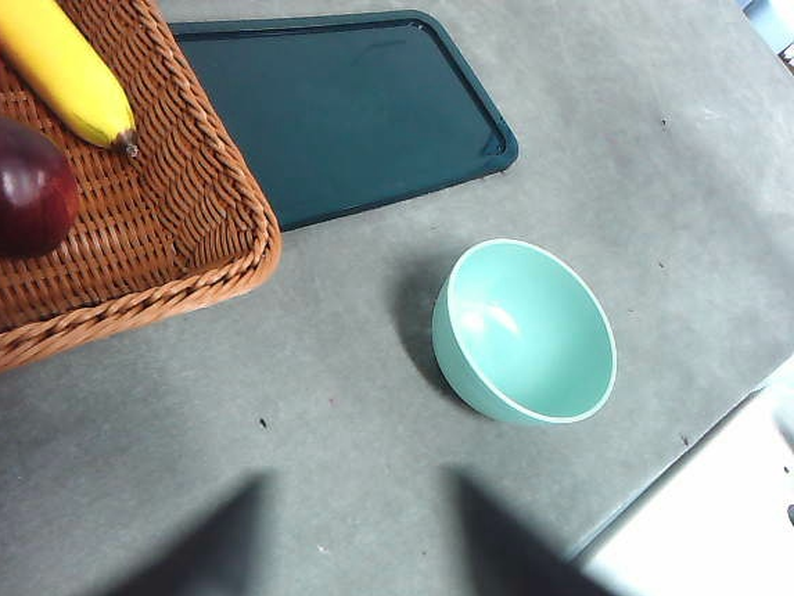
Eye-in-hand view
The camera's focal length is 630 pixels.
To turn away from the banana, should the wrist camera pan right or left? Right.
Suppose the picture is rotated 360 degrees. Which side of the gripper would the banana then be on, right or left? Left.
